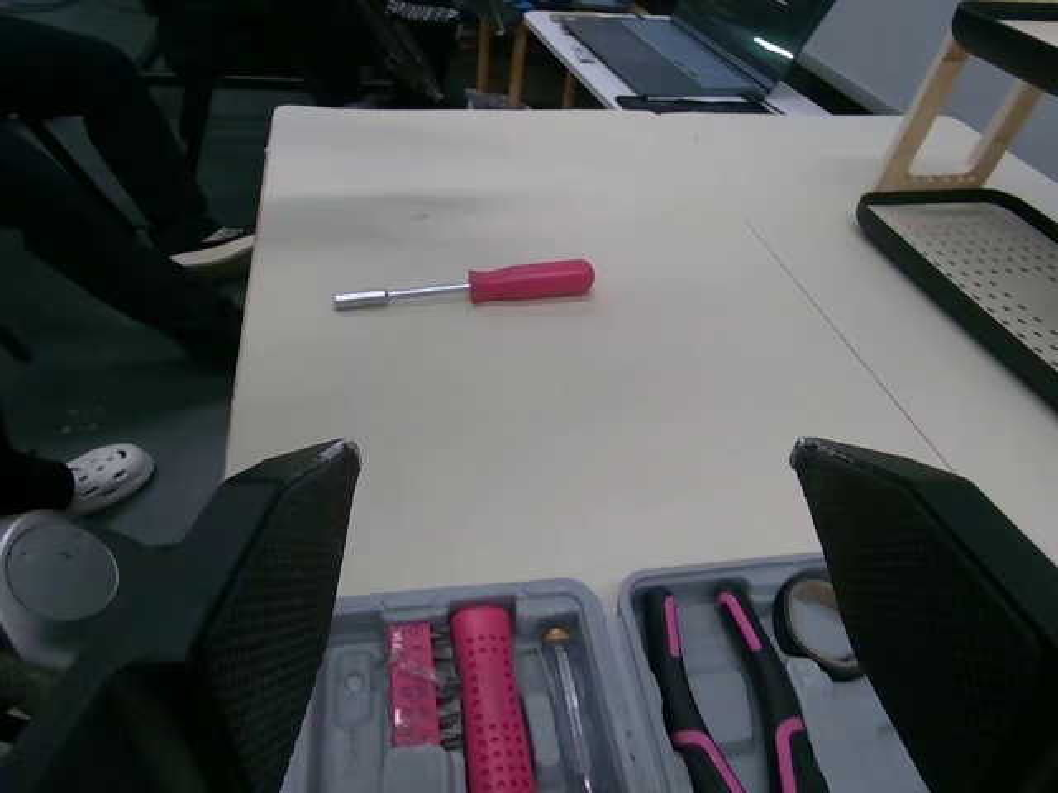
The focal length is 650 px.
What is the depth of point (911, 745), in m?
0.07
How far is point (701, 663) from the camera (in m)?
0.26
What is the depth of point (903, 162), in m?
0.53
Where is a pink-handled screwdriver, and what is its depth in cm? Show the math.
Location: (549, 280)
Endpoints: (334, 301), (594, 275)
Span in the image = sqrt((594 - 334)^2 + (301 - 275)^2) = 261 px
Real span: about 17.1 cm
Depth = focal length * real span / span in the image = 650 * 17.1 / 261 = 42.6 cm
